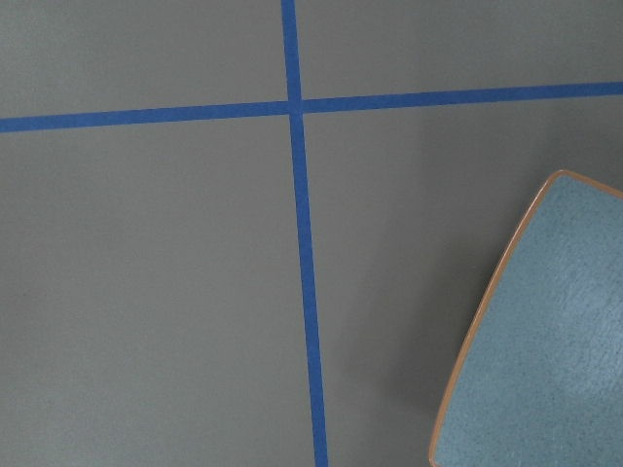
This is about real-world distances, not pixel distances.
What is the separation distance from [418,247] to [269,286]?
0.12m

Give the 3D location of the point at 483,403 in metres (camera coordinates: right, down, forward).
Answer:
(0.112, 0.110, 0.294)

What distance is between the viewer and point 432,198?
34.3 centimetres

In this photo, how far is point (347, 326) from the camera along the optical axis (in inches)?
13.57

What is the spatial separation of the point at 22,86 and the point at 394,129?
27.2 centimetres

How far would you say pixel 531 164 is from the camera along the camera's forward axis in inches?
13.57

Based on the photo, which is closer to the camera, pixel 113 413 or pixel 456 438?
pixel 456 438

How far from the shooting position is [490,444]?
0.29 metres

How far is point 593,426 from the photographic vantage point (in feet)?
0.98

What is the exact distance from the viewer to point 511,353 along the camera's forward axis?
0.977 ft

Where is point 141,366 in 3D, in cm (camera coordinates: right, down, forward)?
(-12.7, 9.8, 33.8)

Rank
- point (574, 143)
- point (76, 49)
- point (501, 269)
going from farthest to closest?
point (574, 143) → point (76, 49) → point (501, 269)

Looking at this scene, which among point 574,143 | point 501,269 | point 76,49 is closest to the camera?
point 501,269

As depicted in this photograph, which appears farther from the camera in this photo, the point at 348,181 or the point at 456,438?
the point at 348,181

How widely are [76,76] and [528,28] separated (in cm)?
33.5

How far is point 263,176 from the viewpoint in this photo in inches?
13.20

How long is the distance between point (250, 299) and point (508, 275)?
0.18m

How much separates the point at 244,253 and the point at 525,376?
0.21 m

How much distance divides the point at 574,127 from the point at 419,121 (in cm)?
12.1

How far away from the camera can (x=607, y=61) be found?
34.4 centimetres

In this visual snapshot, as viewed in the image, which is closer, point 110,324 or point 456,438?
point 456,438

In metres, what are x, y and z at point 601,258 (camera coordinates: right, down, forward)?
(0.190, 0.015, 0.296)

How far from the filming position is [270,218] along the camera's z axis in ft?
1.11
